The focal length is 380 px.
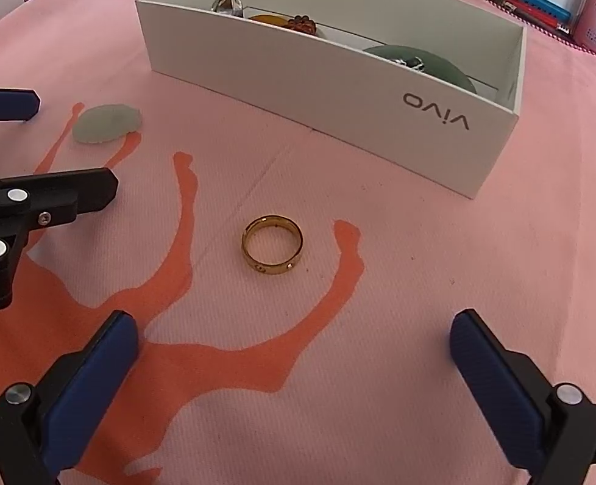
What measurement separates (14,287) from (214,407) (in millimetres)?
96

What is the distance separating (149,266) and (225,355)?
43 millimetres

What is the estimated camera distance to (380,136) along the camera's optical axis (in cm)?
14.5

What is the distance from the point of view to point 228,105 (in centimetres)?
17.1

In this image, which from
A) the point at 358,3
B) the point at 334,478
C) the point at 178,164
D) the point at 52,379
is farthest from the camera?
the point at 358,3

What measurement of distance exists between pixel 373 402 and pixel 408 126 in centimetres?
9.9

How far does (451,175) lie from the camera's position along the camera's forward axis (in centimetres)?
14.0

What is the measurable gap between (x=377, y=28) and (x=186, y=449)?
228 mm

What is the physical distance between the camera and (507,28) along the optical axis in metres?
0.150

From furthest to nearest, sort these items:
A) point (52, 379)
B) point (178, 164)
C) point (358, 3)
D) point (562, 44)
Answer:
point (562, 44) → point (358, 3) → point (178, 164) → point (52, 379)

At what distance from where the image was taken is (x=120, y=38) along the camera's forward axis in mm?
214

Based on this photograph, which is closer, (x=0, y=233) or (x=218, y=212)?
(x=0, y=233)

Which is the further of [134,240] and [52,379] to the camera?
[134,240]

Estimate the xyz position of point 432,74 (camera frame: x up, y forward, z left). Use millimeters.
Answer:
(91, 182, -75)

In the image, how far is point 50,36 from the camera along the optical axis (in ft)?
0.753

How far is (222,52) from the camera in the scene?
152mm

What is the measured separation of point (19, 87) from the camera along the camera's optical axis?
19.3 centimetres

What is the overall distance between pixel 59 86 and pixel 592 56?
391mm

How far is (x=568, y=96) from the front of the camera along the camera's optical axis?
0.185 m

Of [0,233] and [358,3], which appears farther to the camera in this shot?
[358,3]

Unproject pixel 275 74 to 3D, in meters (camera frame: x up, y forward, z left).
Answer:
(0.071, 0.147, 0.009)

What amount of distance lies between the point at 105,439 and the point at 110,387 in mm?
25

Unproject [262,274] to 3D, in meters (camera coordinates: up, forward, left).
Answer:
(-0.011, 0.126, 0.012)
